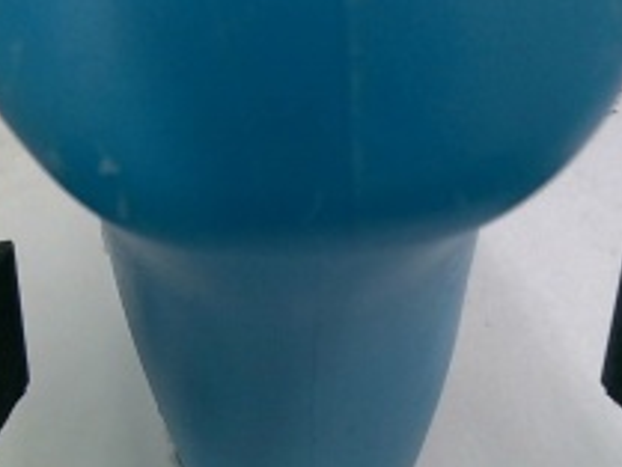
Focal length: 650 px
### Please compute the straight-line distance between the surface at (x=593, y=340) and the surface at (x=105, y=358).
6 inches

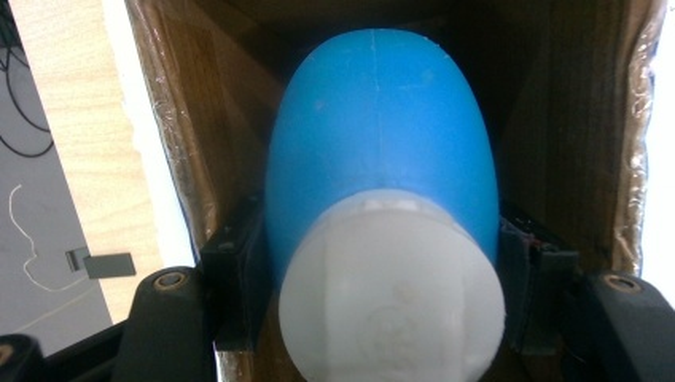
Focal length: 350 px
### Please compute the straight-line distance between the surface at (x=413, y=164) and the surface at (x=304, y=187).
1 inch

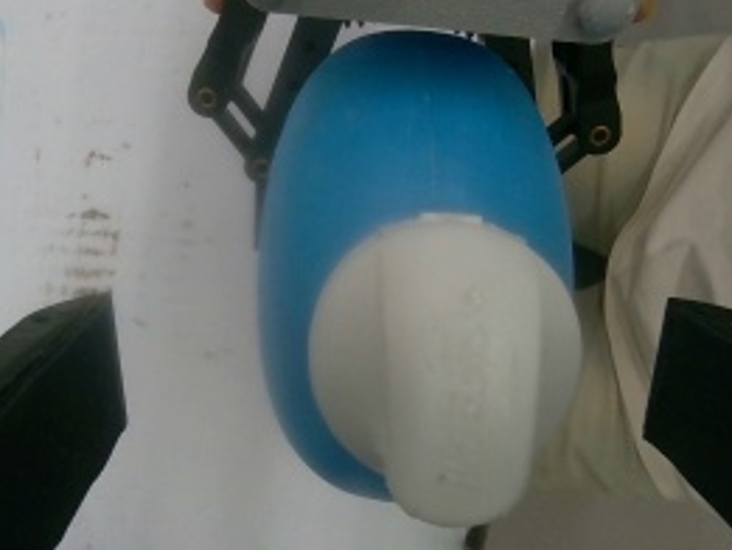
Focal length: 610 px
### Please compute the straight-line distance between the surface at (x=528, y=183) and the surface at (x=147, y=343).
12 inches

